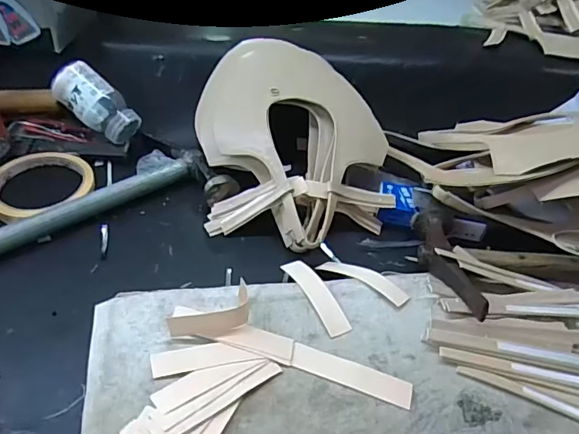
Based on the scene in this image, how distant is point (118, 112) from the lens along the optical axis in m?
0.509

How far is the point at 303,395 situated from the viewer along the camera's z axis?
1.056ft

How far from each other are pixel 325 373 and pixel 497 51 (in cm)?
50.8

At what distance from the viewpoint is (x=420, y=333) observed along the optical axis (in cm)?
36.1

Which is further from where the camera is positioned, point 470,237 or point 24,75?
point 24,75

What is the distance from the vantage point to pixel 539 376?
0.342 m

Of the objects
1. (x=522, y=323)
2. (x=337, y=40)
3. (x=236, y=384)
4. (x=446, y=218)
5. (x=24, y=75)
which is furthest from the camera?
(x=337, y=40)

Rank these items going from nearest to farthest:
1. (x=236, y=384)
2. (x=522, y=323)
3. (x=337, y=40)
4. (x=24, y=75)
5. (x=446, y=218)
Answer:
(x=236, y=384) → (x=522, y=323) → (x=446, y=218) → (x=24, y=75) → (x=337, y=40)

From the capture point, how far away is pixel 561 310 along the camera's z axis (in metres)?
0.380

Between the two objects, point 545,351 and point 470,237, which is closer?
point 545,351

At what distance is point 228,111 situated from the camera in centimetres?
48.9

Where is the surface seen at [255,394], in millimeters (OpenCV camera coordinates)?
(-22, 116, 317)

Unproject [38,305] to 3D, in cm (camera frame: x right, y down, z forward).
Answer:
(-19.7, 7.0, 38.5)

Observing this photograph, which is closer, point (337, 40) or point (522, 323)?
point (522, 323)

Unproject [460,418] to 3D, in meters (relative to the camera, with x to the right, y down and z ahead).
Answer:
(0.112, 0.133, 0.320)

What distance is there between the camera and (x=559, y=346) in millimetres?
350

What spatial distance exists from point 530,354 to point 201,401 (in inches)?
9.10

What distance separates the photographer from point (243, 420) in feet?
1.002

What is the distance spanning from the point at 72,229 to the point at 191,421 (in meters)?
0.232

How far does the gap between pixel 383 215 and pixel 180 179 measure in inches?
8.07

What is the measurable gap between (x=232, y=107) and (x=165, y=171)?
0.093m

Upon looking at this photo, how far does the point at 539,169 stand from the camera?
0.437 metres

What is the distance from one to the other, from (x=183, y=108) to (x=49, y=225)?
0.644 ft
